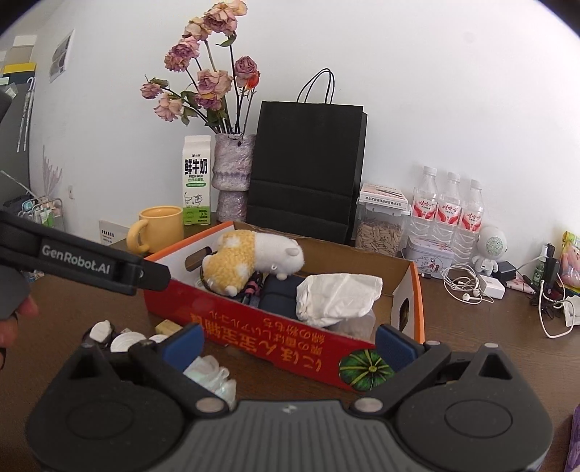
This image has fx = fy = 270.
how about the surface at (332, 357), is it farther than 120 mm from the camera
Yes
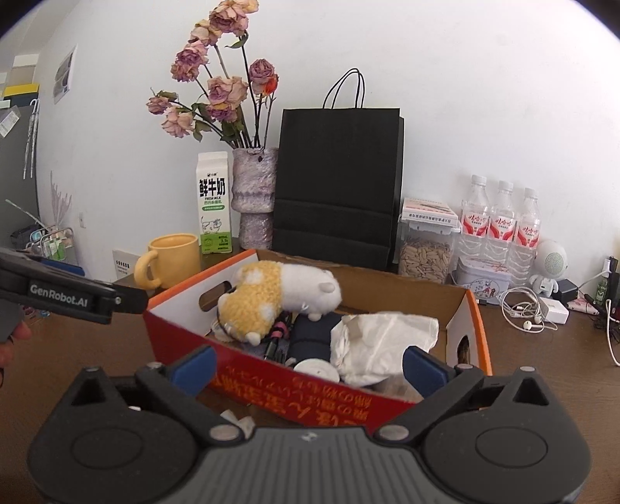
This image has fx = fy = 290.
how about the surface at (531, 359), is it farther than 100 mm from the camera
Yes
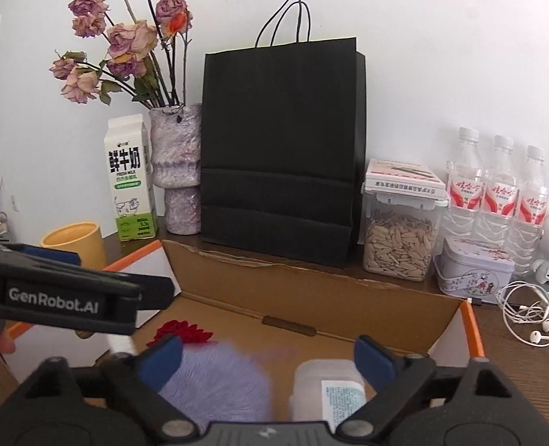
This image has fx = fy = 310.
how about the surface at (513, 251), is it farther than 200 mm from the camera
Yes
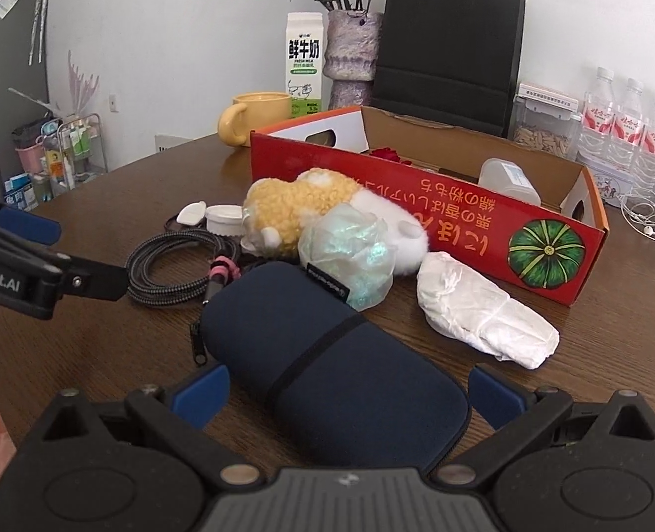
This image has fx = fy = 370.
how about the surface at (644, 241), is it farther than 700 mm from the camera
No
